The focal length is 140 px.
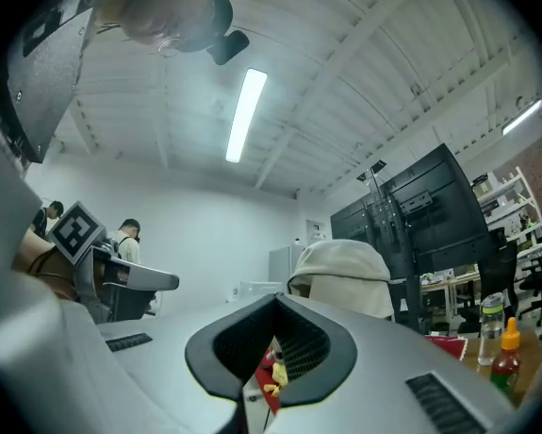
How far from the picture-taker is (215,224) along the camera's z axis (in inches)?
97.35

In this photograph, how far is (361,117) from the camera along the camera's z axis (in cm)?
169.4

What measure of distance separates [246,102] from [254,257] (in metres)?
2.269

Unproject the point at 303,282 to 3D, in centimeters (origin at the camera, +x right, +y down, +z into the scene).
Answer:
(8.8, 18.1, 36.6)

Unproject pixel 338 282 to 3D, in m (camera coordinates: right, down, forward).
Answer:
(0.174, 0.168, 0.323)

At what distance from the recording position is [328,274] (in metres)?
0.337

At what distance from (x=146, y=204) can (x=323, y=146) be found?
3.315 m

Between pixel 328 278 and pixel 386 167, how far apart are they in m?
3.416

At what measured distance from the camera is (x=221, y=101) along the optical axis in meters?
1.657

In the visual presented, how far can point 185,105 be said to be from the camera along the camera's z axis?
1.634 metres

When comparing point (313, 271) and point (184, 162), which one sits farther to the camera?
point (184, 162)

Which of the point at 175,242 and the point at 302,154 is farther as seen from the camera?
the point at 302,154

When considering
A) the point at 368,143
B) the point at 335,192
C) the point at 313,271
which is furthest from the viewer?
the point at 335,192

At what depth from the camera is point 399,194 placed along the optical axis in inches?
32.73

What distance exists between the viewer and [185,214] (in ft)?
7.667

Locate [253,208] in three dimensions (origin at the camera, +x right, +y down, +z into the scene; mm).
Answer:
(-364, -182, 2886)

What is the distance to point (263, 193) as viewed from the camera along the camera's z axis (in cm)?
313.4

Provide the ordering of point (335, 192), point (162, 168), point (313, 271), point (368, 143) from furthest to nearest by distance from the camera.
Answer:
point (335, 192) > point (162, 168) > point (368, 143) > point (313, 271)

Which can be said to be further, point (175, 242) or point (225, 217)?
point (225, 217)

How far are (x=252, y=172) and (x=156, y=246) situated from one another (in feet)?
7.445

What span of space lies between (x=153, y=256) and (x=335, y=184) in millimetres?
3870

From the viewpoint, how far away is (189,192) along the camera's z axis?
252.0 cm

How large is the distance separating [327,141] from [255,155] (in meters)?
1.306
